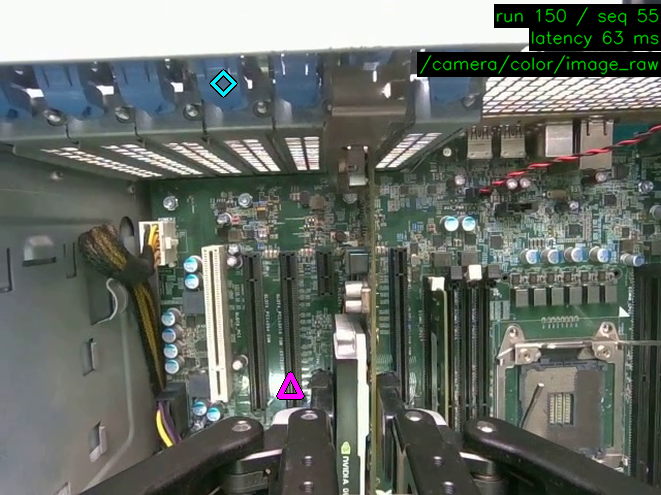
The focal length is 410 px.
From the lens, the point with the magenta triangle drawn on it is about 0.235 m away.
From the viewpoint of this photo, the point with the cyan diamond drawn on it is 0.106 m away.
